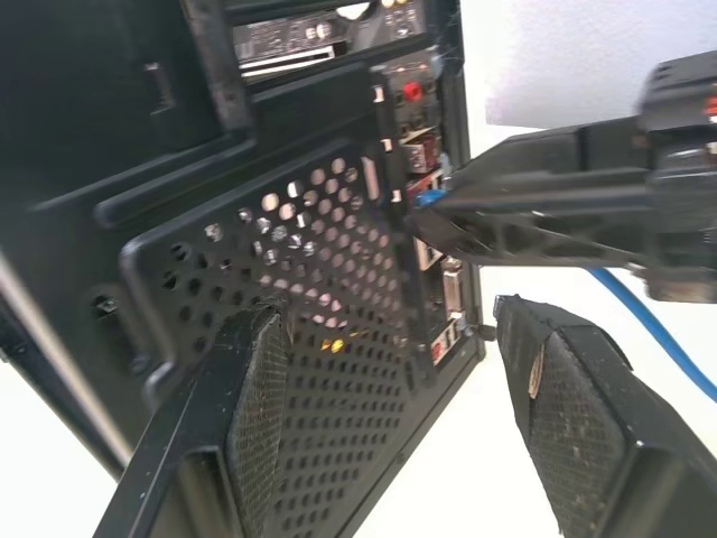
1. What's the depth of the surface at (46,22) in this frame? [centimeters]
Around 8.5 centimeters.
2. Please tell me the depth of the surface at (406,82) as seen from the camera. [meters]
Around 0.174 meters.
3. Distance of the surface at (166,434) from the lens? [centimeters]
Around 6.2 centimeters.
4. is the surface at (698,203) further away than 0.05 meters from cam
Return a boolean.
True
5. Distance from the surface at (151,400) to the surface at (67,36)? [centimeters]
Around 8.5 centimeters.
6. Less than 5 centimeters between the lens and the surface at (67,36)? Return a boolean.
False
